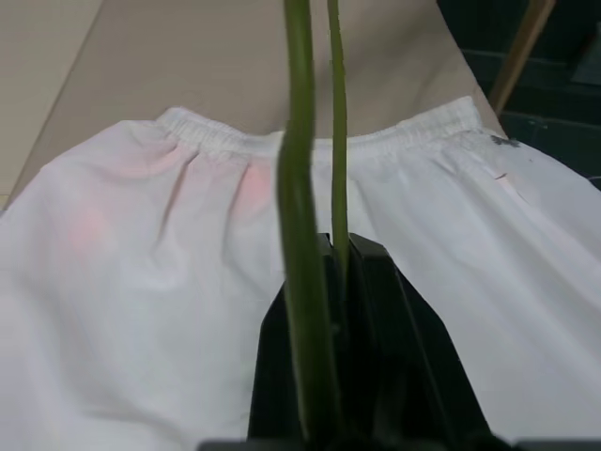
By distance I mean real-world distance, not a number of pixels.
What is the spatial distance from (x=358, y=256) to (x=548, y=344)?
172 millimetres

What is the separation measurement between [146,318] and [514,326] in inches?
7.91

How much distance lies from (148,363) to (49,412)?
53 mm

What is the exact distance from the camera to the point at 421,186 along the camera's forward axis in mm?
247

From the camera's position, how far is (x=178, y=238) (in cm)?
23.0

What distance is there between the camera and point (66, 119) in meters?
0.33

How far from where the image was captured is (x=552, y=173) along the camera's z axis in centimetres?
22.8

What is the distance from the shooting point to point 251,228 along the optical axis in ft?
0.76

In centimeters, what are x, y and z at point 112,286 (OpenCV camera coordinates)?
(-11.2, 3.6, 22.1)

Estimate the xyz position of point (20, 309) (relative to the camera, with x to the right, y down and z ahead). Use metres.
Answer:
(-0.166, 0.050, 0.219)

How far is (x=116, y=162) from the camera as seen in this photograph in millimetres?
258

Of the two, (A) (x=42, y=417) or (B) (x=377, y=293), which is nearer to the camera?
(B) (x=377, y=293)

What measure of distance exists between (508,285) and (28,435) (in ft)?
0.86

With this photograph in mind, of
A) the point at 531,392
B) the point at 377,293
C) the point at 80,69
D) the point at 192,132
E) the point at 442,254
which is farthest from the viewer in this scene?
the point at 80,69

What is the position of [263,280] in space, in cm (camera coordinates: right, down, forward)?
(-2.0, 3.1, 21.4)

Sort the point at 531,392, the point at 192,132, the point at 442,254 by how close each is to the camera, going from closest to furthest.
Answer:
the point at 531,392 → the point at 442,254 → the point at 192,132

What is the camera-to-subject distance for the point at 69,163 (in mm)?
252

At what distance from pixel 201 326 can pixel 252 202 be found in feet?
0.28

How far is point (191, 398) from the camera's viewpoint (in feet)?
0.60

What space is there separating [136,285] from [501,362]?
205 millimetres

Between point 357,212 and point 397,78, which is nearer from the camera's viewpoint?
point 357,212

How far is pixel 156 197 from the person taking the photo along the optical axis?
0.25 m

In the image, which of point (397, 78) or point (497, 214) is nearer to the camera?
point (497, 214)
